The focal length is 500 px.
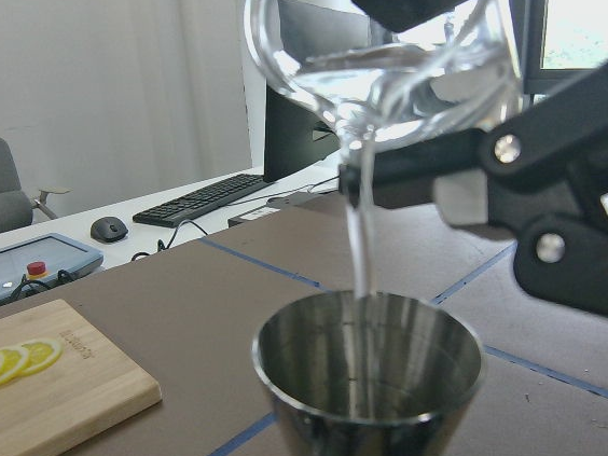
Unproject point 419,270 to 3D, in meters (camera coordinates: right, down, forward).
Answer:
(0.148, 0.054, 0.637)

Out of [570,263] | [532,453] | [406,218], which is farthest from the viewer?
[406,218]

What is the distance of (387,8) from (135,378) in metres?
0.366

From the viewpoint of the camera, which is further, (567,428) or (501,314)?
(501,314)

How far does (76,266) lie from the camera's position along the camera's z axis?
3.005 ft

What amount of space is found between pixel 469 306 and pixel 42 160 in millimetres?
2386

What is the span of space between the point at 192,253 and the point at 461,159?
2.076 feet

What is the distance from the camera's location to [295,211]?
35.39 inches

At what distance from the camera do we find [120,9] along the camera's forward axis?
2.537 meters

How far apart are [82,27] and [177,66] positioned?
1.534 feet

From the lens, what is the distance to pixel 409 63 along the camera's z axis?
16.1 cm

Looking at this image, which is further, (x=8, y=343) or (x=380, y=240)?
(x=380, y=240)

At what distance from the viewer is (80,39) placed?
95.91 inches

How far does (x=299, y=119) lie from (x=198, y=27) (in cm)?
160.6

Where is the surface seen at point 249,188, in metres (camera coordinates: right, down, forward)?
(-0.152, -0.112, 1.410)

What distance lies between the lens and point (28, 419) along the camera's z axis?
38.7 centimetres

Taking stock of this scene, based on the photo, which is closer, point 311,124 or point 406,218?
point 406,218

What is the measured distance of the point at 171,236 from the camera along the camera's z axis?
44.17 inches

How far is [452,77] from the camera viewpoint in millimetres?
163

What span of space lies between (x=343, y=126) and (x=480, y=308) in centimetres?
42.3

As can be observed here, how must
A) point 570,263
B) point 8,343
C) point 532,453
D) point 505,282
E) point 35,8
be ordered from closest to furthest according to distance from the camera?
point 570,263 → point 532,453 → point 8,343 → point 505,282 → point 35,8

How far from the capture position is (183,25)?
2.448m

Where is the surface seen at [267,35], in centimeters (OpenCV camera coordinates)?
(-1.3, -7.2, 18.9)
